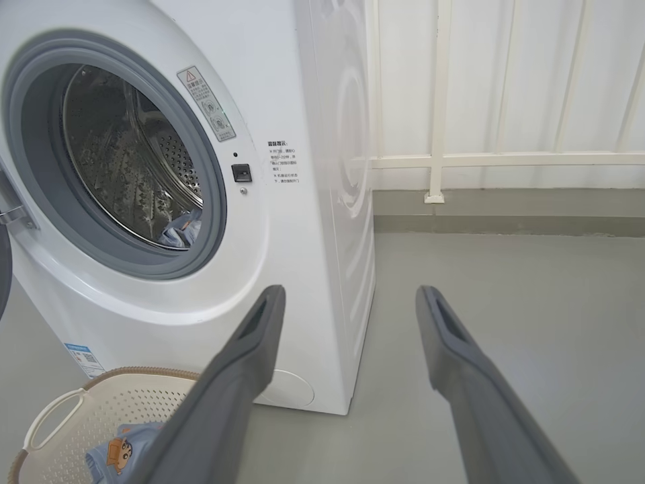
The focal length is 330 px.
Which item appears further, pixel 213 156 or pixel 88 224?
pixel 88 224

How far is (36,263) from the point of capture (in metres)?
0.543

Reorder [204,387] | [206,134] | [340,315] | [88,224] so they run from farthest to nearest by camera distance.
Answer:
[88,224] > [340,315] > [206,134] > [204,387]

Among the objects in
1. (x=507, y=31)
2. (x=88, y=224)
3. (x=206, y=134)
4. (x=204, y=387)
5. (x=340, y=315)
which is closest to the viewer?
(x=204, y=387)

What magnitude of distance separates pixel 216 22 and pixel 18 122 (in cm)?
33.3

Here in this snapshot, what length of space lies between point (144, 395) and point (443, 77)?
1075 millimetres

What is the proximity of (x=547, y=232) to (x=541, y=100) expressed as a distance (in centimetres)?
41.2

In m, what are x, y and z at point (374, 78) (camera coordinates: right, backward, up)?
(0.166, -1.026, 0.517)

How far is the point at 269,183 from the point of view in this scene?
1.209 feet

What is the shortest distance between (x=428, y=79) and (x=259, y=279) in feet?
2.897

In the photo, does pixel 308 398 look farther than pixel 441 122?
No

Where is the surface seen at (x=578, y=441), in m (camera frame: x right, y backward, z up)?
(0.403, -0.483, -0.316)

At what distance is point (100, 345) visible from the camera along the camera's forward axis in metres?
0.627

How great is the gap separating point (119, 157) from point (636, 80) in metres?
1.372

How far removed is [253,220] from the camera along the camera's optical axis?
1.381 ft

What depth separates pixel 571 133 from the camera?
3.250ft

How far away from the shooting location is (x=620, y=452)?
1.499ft

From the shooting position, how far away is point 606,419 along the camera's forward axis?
505 mm

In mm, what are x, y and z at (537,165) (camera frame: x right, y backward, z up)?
(696, -1019, 249)

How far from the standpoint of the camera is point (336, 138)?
42.8 cm

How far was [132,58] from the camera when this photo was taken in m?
0.351

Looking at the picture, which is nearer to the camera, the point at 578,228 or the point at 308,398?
the point at 308,398

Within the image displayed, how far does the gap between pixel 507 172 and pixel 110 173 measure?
1.200 metres
